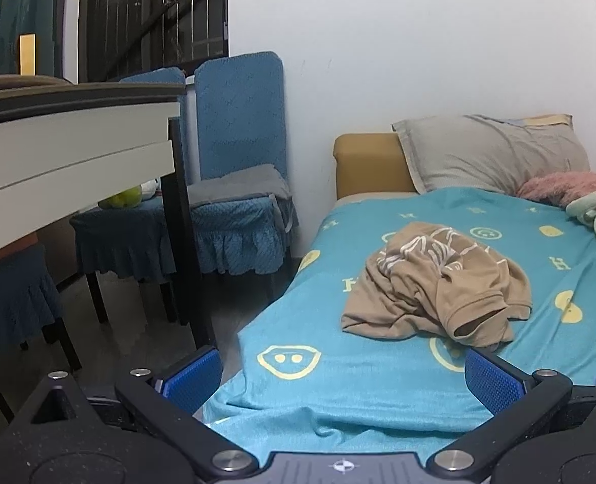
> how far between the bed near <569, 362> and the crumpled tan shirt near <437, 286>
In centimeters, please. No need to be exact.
About 20 cm
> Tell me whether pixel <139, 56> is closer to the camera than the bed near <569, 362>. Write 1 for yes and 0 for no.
0
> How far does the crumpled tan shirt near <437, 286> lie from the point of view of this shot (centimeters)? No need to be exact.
About 46 cm
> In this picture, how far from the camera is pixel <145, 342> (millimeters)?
About 1248 mm
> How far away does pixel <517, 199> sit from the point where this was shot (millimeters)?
About 1002 mm
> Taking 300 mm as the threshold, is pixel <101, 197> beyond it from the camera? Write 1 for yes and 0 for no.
1
